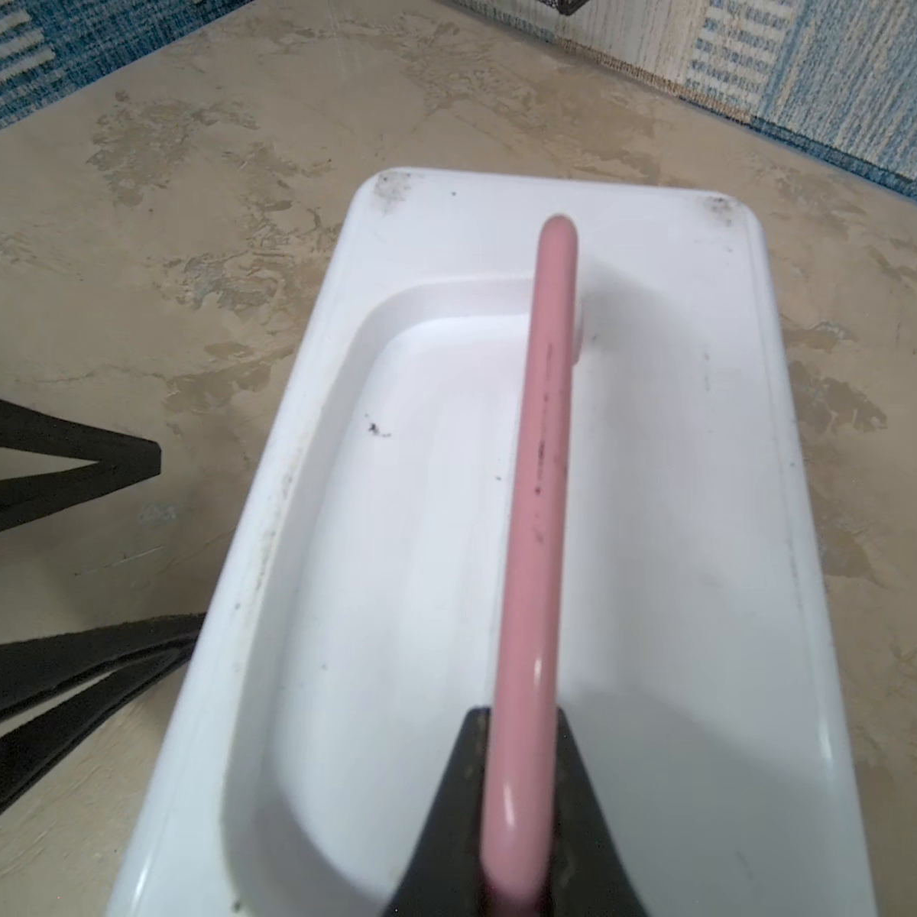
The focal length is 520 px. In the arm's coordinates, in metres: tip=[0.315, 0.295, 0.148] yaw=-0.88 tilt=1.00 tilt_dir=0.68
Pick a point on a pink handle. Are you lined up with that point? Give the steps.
Pink handle: at (523, 714)
Spot straight below the gripper: (507, 747)
Gap right in the image ≈ 0.001 m
Gap up in the image ≈ 0.002 m
Image right, in the arm's axes = (cos(yaw), sin(yaw)) = (cos(-0.88), sin(-0.88)) = (0.637, -0.771)
Image up, in the arm's axes = (-sin(yaw), cos(yaw)) = (0.771, 0.637)
Move = gap right × image right + gap up × image up = 0.001 × (0.637, -0.771) + 0.002 × (0.771, 0.637) = (0.002, 0.001) m
Target = tip + move = (0.315, 0.295) + (0.002, 0.001) = (0.317, 0.296) m
Length of the move = √(0.002² + 0.001²) = 0.002 m
Lined up (within 0.02 m)? 0.002 < 0.02, so yes
